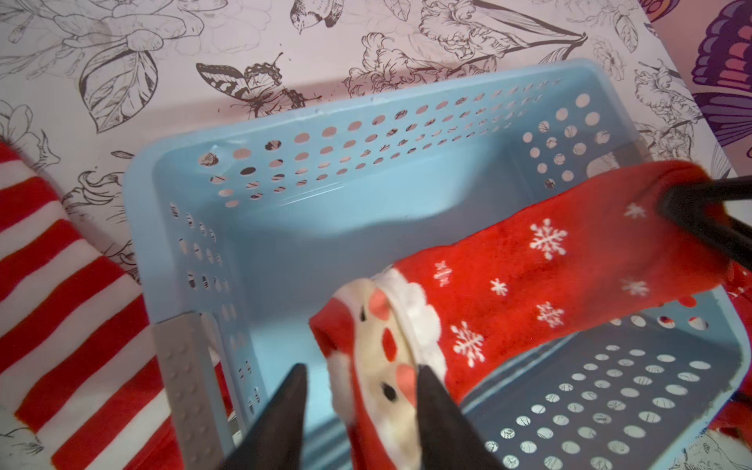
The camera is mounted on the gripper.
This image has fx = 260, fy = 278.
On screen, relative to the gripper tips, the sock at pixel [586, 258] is higher.
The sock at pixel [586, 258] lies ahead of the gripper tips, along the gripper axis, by 3 inches.
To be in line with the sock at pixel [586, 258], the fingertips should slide 6 inches to the right.
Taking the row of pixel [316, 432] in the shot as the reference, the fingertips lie above it.
